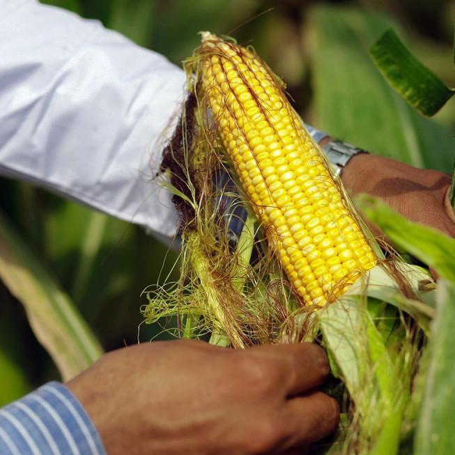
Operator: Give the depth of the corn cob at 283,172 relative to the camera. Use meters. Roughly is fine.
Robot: 0.46 m.
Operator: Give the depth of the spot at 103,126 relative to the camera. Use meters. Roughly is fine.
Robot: 0.59 m.
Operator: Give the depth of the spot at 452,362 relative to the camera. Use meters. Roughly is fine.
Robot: 0.35 m.
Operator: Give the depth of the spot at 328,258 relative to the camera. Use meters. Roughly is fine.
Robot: 0.44 m.
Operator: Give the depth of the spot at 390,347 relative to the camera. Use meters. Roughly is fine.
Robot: 0.41 m.
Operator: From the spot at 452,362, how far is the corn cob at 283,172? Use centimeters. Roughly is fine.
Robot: 16 cm.
